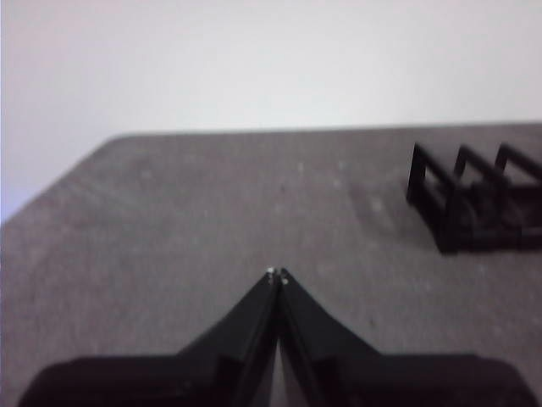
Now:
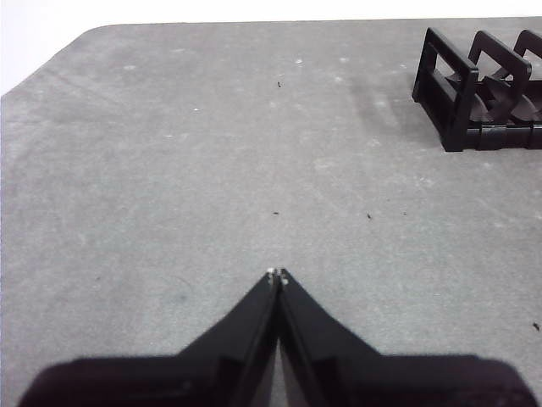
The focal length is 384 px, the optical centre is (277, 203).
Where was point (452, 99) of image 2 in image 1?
[443, 207]
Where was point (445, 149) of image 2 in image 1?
[441, 252]
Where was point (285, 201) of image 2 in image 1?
hidden
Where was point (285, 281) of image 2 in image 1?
on the gripper
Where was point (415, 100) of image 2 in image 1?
[409, 205]
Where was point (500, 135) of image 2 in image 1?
[491, 239]
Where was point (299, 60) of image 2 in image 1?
[301, 166]
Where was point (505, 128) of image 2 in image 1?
[495, 233]
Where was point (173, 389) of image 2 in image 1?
on the gripper
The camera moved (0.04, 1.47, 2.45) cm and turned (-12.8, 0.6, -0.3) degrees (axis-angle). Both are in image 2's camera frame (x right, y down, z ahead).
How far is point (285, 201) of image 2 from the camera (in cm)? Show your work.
In image 1: hidden, so can't triangulate
Depth by eye ≈ 32.0 cm
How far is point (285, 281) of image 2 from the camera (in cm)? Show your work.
In image 1: it moves with the camera, so can't triangulate
Depth by eye ≈ 11.7 cm
